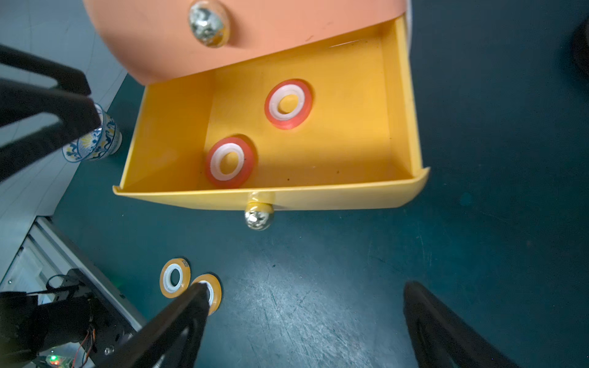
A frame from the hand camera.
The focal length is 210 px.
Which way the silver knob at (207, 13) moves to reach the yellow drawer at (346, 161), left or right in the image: right.
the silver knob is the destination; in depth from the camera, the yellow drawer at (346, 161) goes closer
